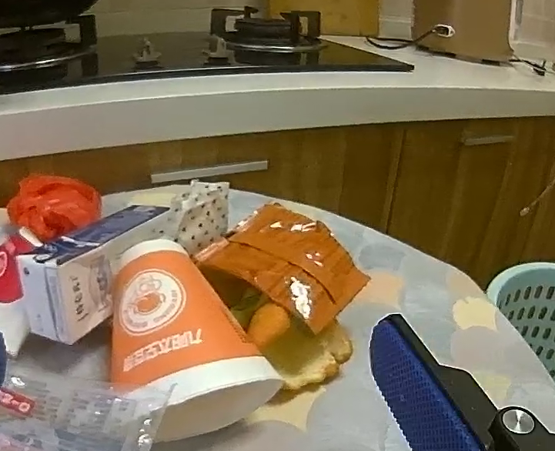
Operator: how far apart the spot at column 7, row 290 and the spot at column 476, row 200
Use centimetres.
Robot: Straight line: 77.8 cm.
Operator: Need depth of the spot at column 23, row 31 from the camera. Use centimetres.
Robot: Around 63.4 cm.
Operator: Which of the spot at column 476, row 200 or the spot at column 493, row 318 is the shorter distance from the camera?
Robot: The spot at column 493, row 318 is closest.
